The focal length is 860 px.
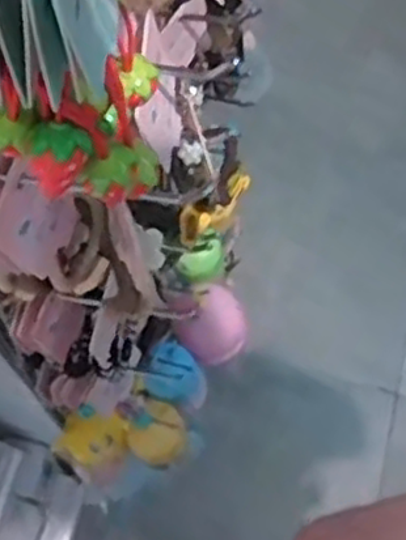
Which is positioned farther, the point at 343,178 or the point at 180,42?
the point at 343,178

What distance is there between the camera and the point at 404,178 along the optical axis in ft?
5.185

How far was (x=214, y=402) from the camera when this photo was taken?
1.445 meters

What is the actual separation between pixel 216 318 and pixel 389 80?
99.0 cm

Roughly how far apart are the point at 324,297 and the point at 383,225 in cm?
17.2

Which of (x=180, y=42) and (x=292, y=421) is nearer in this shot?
(x=180, y=42)

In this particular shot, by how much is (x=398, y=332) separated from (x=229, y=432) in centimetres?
34.0

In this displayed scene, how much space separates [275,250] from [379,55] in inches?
17.81

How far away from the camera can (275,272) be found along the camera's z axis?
1.513 metres

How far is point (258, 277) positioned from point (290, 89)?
14.40 inches

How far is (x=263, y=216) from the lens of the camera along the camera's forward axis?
4.996 ft

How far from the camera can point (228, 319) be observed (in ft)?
2.649

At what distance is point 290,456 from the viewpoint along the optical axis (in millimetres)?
1490

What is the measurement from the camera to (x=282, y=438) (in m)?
1.485

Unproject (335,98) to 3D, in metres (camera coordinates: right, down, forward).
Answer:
(0.250, -0.324, 1.602)

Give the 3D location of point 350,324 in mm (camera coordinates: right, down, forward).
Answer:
(253, 92, 1514)

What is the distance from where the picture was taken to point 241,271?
1.494 meters

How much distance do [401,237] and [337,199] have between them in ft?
0.429

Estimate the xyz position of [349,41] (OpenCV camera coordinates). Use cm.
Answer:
(28.3, -44.4, 163.9)

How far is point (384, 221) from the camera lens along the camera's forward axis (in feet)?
5.091
